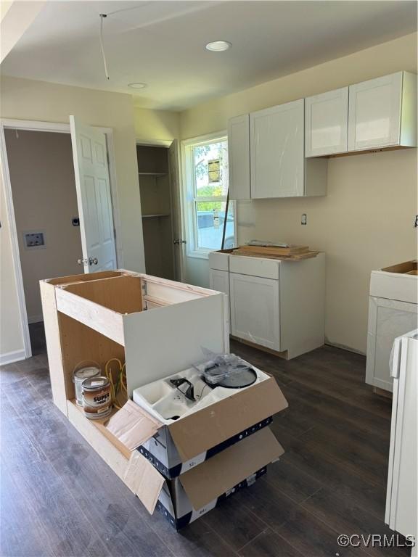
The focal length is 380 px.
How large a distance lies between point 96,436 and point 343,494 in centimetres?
134

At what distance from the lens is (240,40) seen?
270 centimetres

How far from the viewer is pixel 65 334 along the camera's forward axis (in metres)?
2.49

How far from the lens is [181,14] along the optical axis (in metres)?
2.29

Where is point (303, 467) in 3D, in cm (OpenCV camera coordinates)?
(51, 102, 207)

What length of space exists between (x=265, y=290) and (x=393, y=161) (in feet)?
4.73

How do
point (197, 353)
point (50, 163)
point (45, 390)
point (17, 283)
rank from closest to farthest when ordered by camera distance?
point (197, 353) → point (45, 390) → point (17, 283) → point (50, 163)

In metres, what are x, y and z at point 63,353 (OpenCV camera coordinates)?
(-0.95, 0.49, 2.50)

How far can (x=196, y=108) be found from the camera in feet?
15.5

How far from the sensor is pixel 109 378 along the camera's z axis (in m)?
2.58

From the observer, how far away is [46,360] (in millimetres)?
3654

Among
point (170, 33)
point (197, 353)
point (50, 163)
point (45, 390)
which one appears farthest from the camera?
point (50, 163)

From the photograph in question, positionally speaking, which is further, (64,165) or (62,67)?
(64,165)

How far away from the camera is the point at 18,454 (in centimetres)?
226

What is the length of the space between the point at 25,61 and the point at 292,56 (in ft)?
6.90

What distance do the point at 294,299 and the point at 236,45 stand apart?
2060 millimetres

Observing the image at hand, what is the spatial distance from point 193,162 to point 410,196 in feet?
9.37

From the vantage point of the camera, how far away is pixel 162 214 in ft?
18.1

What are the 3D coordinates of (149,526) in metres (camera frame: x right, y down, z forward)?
(-0.27, 1.12, 1.73)

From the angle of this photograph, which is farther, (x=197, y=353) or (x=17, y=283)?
(x=17, y=283)

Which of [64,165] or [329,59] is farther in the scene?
[64,165]

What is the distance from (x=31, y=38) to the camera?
2.57 metres

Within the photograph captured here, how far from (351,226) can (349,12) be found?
1.59m
